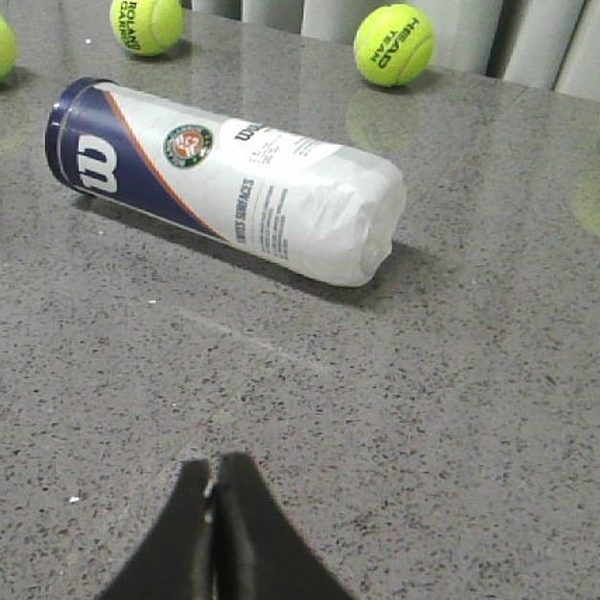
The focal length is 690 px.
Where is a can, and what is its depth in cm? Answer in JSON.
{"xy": [228, 180], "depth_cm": 37.7}
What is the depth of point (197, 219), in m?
0.40
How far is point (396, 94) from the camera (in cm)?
60.3
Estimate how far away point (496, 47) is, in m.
0.64
